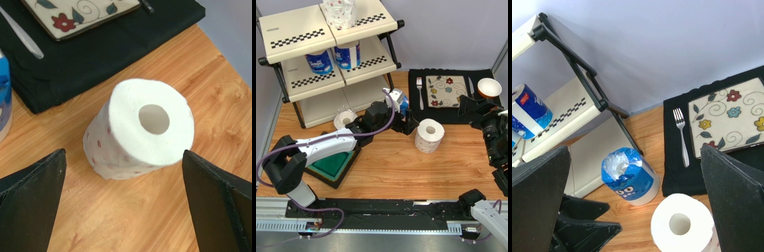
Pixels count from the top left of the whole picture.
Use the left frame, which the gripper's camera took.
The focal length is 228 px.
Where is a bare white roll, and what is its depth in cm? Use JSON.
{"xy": [139, 129], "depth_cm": 24.3}
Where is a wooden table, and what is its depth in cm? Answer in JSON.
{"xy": [223, 131], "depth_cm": 45.8}
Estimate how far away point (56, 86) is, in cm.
31.4
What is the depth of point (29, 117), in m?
0.313
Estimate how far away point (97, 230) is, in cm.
30.0
